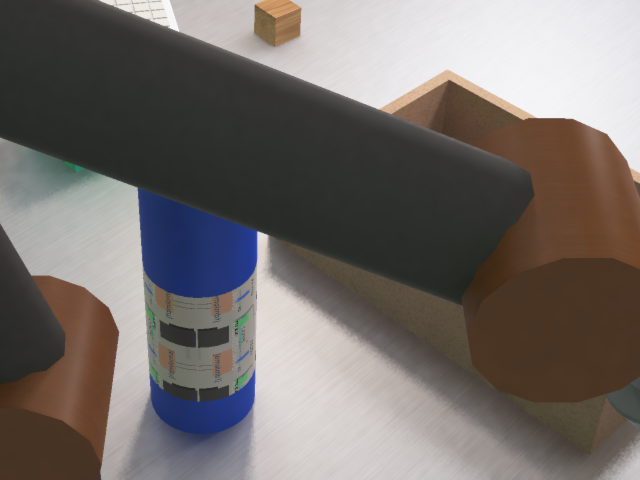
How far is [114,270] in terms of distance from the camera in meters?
1.191

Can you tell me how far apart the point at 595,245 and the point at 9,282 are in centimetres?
33.2

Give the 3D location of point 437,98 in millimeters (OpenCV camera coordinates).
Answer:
(122, -147, 1324)

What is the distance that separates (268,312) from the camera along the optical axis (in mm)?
1158

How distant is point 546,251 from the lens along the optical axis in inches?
23.99

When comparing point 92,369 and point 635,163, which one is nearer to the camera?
point 92,369

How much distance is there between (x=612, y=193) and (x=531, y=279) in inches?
2.93

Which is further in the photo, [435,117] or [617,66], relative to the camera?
[617,66]

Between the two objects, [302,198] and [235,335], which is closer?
[302,198]

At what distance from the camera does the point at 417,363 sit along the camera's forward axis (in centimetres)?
111.9

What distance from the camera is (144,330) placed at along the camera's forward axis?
113.4cm

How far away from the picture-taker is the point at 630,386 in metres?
0.774

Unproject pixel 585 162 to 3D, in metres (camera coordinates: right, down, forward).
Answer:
(0.137, -0.040, 0.658)

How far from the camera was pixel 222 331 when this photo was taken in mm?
975

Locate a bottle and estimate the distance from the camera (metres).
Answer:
(198,314), 0.957 metres

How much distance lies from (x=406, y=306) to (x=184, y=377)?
0.757ft

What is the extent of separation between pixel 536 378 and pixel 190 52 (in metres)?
0.241

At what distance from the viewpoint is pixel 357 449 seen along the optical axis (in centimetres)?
104.3
